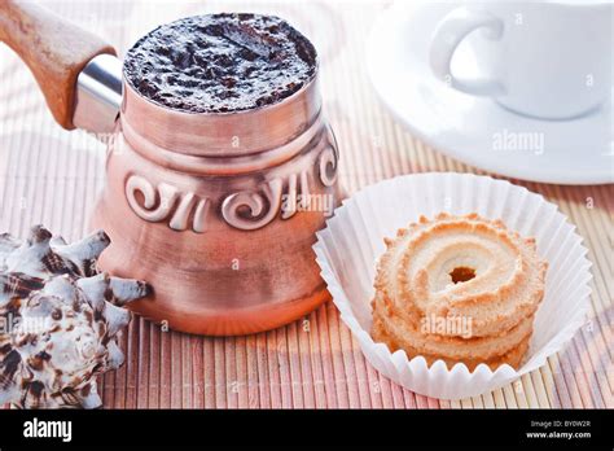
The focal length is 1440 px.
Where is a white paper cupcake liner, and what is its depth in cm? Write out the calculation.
Pixel: (451, 196)
Edge pixels: (314, 245), (588, 294)
Apparent size = sqrt((588 - 314)^2 + (294 - 245)^2) = 278 px
Physical size ≈ 8.8 cm
Distance = focal length * physical size / apparent size = 1440 * 8.8 / 278 = 45.6 cm
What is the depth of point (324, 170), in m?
0.432
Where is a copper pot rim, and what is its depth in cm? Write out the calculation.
Pixel: (226, 113)
Edge pixels: (125, 90), (316, 79)
Apparent size = sqrt((316 - 125)^2 + (90 - 79)^2) = 191 px
Physical size ≈ 5.5 cm
Distance = focal length * physical size / apparent size = 1440 * 5.5 / 191 = 41.5 cm
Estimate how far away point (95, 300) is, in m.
0.407
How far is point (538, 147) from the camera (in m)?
0.483
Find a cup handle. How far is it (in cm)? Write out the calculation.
Pixel: (452, 42)
Edge pixels: (460, 8), (466, 92)
Apparent size = sqrt((466 - 460)^2 + (92 - 8)^2) = 84 px
Physical size ≈ 2.9 cm
Distance = focal length * physical size / apparent size = 1440 * 2.9 / 84 = 49.7 cm
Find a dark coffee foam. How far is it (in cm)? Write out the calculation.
Pixel: (220, 62)
Edge pixels: (125, 69), (316, 57)
Apparent size = sqrt((316 - 125)^2 + (69 - 57)^2) = 191 px
Physical size ≈ 5.7 cm
Distance = focal length * physical size / apparent size = 1440 * 5.7 / 191 = 43.0 cm
